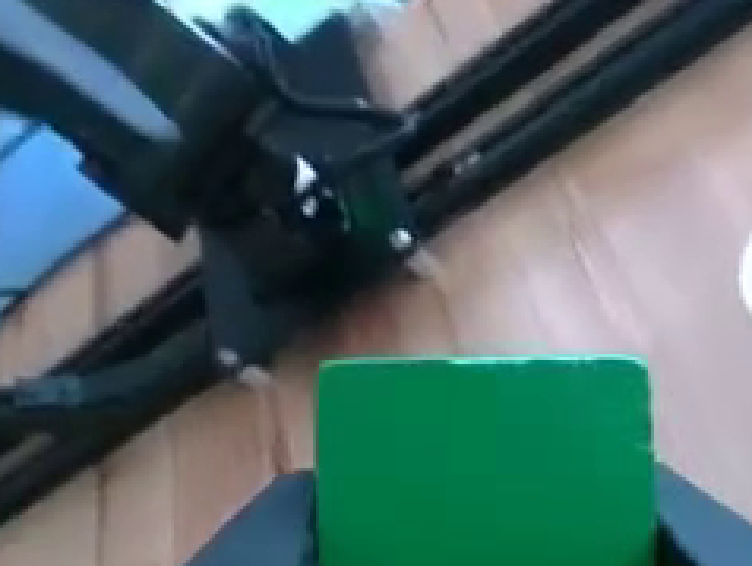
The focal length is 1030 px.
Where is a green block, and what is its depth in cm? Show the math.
Position in the image: (481, 450)
Edge pixels: (317, 529), (655, 529)
Span in pixels = 655 - 317 = 338 px
Real span ≈ 3.0 cm
Distance from the camera = focal length * real span / span in pixels = 1030 * 3.0 / 338 = 9.1 cm
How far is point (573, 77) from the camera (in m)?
0.46
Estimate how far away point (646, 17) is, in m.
0.47
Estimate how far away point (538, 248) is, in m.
0.45
